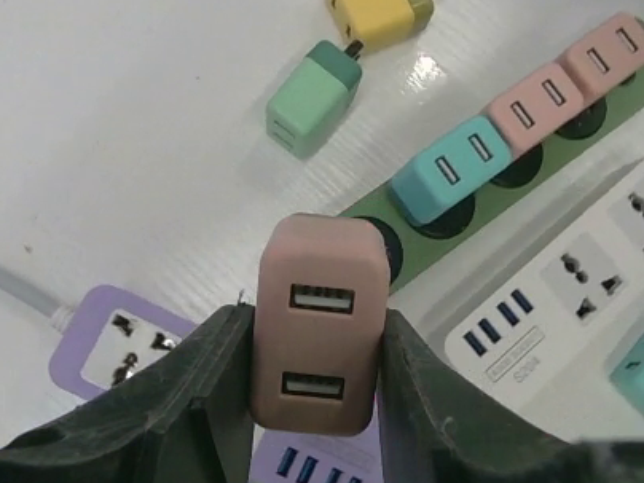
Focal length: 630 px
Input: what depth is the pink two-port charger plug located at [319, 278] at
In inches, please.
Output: 4.7
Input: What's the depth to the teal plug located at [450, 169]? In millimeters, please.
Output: 253
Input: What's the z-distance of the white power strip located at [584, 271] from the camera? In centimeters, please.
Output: 30.0
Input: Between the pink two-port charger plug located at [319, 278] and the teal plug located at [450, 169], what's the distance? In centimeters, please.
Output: 14.8
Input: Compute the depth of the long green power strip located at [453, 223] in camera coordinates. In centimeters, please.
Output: 29.7
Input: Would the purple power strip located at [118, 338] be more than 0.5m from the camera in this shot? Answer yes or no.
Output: no
